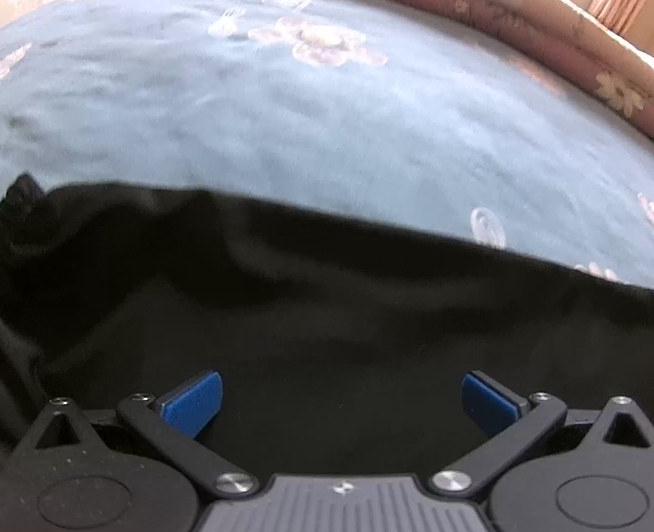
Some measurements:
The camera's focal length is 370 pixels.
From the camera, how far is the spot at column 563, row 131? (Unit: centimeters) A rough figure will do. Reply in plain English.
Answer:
In this image, the depth of the spot at column 563, row 131 is roughly 41 cm.
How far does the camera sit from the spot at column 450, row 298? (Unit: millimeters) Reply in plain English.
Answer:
In this image, the depth of the spot at column 450, row 298 is roughly 179 mm.
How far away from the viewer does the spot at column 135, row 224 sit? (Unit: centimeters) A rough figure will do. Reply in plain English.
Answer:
The z-distance from the camera to the spot at column 135, row 224 is 15 cm.
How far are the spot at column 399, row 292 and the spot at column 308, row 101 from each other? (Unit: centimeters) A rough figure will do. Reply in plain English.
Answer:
In the real scene, the spot at column 399, row 292 and the spot at column 308, row 101 are separated by 19 cm, point to point.
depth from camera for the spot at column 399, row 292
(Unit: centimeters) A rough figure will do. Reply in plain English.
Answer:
In camera coordinates, the spot at column 399, row 292 has a depth of 17 cm.
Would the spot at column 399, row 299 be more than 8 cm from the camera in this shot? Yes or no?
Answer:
yes
